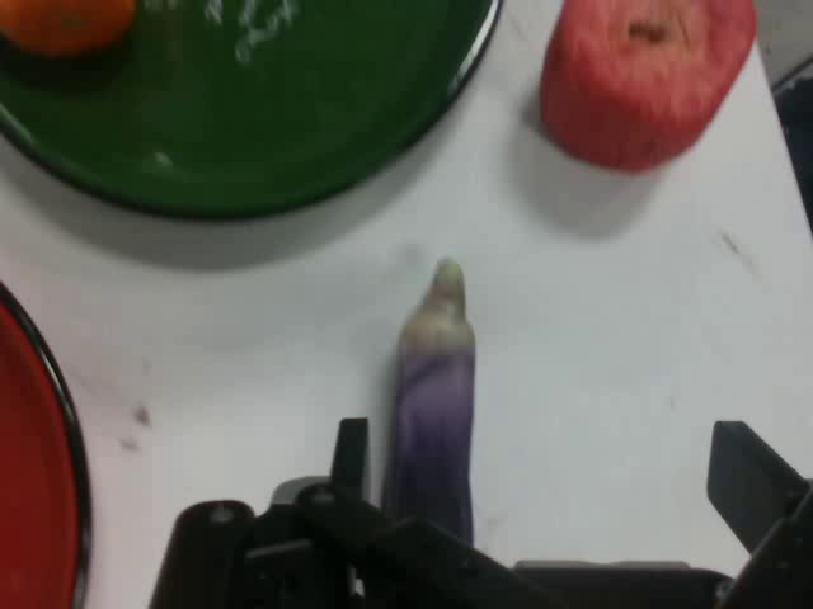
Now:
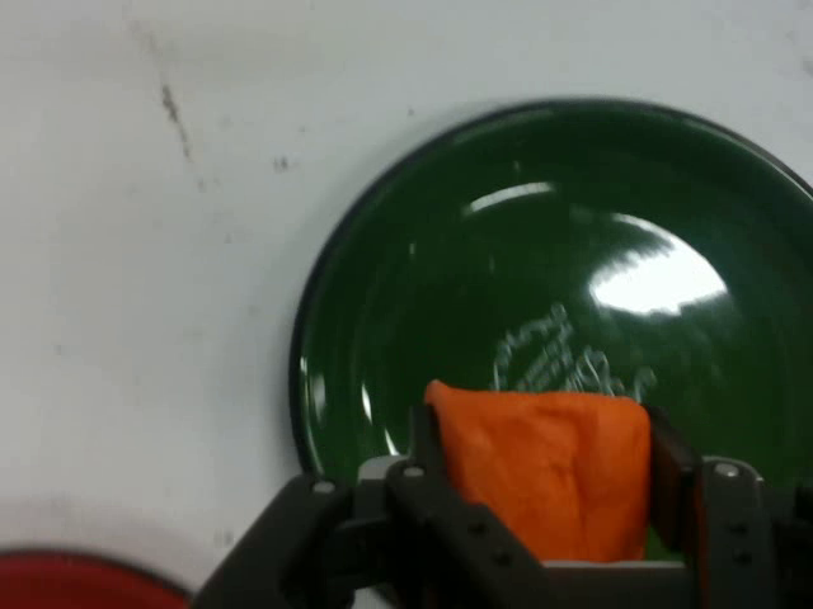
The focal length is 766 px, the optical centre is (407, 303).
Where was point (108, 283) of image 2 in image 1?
out of view
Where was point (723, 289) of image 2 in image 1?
out of view
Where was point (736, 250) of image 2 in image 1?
out of view
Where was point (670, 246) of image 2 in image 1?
out of view
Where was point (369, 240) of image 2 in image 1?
out of view
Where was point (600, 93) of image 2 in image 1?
out of view
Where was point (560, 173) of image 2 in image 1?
out of view
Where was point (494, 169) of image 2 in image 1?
out of view
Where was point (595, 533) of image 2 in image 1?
out of view
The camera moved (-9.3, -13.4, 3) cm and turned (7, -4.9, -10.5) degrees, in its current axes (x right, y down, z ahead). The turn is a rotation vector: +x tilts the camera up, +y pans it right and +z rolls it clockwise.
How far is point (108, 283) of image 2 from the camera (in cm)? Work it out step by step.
Same point in image 1: out of view, so can't triangulate
Depth by eye ≈ 33.2 cm
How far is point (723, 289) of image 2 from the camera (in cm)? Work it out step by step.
Same point in image 1: out of view, so can't triangulate
Depth by eye ≈ 31.0 cm
